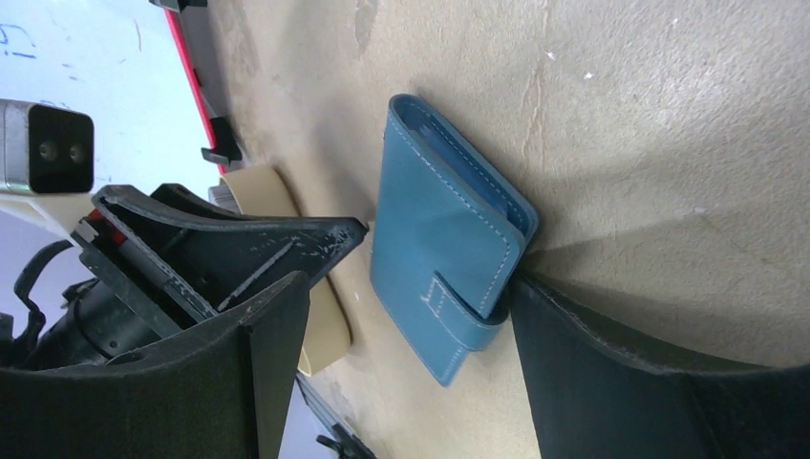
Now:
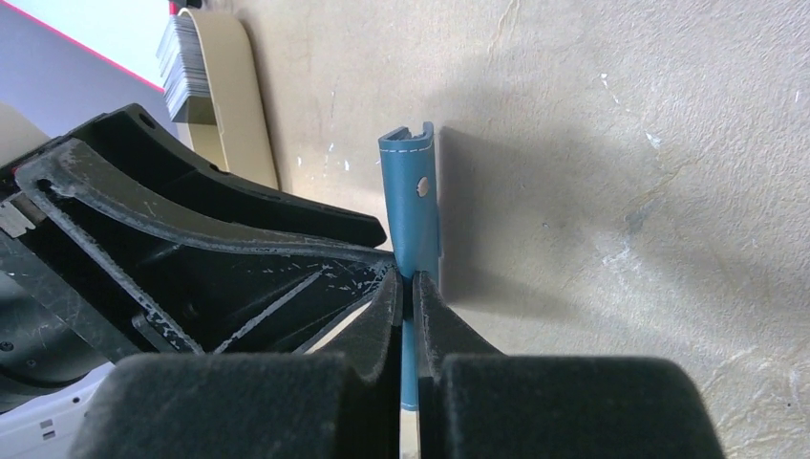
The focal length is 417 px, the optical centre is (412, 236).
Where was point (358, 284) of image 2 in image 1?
moved
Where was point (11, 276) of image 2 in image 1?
moved
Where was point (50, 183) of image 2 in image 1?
moved
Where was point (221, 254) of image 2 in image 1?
moved
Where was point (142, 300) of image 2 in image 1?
moved
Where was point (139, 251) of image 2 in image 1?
moved
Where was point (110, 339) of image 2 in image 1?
moved
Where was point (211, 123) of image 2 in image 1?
hidden
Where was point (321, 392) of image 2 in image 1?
on the gripper
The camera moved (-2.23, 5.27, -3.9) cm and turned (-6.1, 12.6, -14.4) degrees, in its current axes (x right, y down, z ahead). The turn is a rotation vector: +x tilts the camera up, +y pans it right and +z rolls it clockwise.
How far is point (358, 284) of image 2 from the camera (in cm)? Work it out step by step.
Same point in image 1: it moved, so can't triangulate
Estimated depth ≈ 16.6 cm
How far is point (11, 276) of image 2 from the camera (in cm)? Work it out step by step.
Same point in image 1: it moved, so can't triangulate
Estimated depth ≈ 11.6 cm
